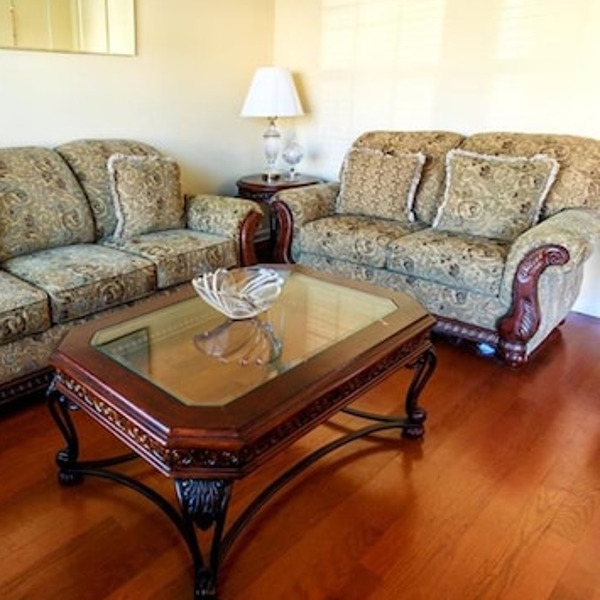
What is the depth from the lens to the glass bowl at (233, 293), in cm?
188.4
